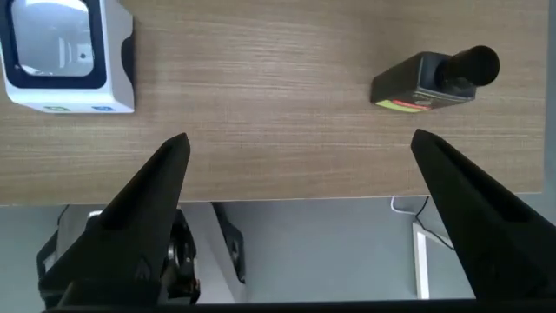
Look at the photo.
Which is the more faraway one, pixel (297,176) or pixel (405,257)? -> pixel (405,257)
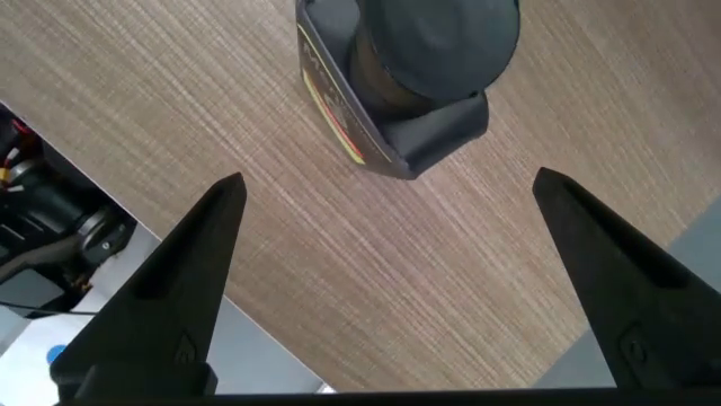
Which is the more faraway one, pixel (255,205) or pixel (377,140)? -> pixel (255,205)
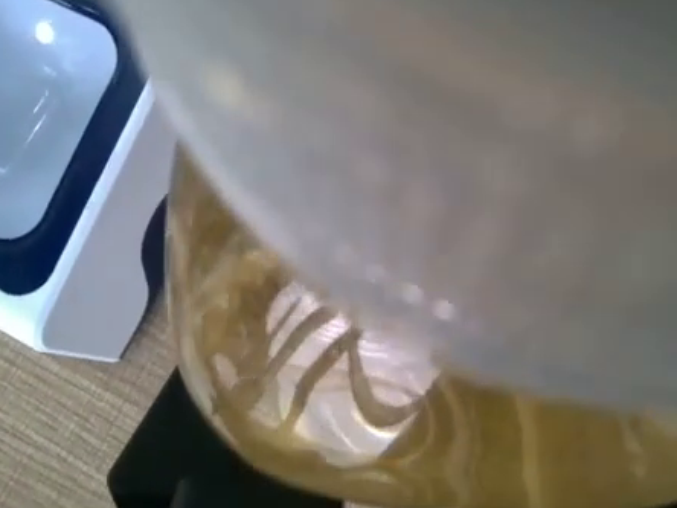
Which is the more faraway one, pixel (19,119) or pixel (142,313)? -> pixel (142,313)
